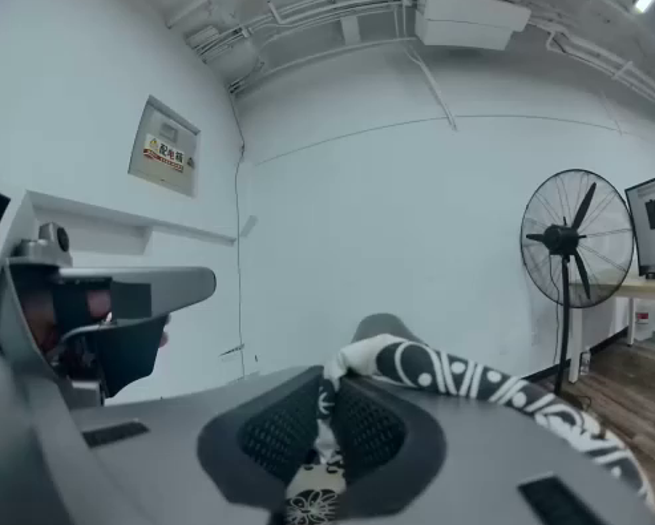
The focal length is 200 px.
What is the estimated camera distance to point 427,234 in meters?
1.307

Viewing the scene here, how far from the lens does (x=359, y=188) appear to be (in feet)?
4.728

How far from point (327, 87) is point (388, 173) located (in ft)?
3.779

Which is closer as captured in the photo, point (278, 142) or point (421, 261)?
point (421, 261)

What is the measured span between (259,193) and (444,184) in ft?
4.824

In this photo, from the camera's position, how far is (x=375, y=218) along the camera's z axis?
1394 mm

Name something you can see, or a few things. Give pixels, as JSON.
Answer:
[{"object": "fabric", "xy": [478, 383]}]

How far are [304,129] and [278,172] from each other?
46.7 centimetres

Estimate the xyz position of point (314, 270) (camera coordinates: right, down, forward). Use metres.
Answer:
(-0.096, 0.058, 1.448)

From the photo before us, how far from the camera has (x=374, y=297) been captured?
1.340m

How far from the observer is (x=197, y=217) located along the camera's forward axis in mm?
1118

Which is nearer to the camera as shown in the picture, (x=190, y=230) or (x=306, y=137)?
(x=190, y=230)

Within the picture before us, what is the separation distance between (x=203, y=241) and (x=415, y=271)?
4.711 ft

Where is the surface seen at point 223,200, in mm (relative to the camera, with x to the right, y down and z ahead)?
(-772, -471, 1362)

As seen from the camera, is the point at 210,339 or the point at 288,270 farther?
the point at 288,270

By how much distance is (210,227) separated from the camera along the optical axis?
3.977 feet

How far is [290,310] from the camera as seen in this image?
145.4 cm

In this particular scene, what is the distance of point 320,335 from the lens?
1.387 meters
